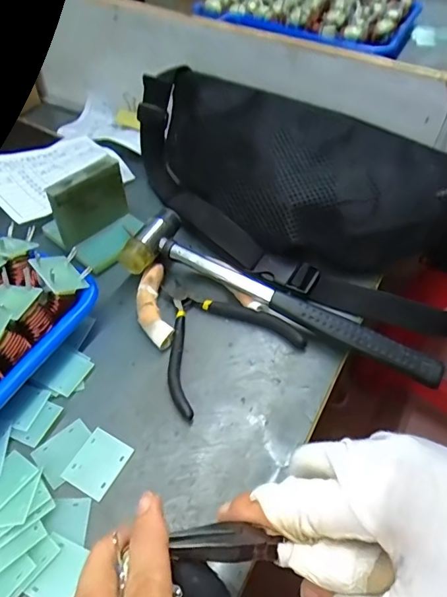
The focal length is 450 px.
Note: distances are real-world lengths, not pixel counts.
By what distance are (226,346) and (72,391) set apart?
0.367 feet

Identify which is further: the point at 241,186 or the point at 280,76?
the point at 280,76

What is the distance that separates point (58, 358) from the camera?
0.318m

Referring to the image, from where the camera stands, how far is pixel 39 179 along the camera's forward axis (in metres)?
0.443

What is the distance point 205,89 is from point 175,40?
0.060m

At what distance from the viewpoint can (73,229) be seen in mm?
374

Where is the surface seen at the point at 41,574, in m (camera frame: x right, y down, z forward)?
(-0.094, 0.143, 0.233)

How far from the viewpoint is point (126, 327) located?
34.0 centimetres

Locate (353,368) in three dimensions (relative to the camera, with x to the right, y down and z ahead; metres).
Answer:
(0.295, 0.159, 1.015)

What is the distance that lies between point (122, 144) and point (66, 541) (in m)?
0.386

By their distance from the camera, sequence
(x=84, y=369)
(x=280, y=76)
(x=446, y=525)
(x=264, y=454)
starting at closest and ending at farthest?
(x=446, y=525)
(x=264, y=454)
(x=84, y=369)
(x=280, y=76)

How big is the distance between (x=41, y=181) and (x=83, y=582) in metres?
0.373

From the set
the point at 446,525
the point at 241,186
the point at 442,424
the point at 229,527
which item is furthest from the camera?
the point at 442,424

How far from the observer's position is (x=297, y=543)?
18.2 centimetres

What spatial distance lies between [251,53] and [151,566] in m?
0.414

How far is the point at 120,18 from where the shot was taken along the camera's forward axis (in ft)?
1.512

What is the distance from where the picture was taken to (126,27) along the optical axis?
0.462 metres

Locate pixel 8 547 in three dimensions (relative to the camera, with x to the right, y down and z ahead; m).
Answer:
(-0.113, 0.130, 0.235)

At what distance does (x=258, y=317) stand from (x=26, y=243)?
18.7 centimetres

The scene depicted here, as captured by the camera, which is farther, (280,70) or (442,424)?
(442,424)

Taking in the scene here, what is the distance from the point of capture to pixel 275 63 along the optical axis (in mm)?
410

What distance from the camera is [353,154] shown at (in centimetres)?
36.1
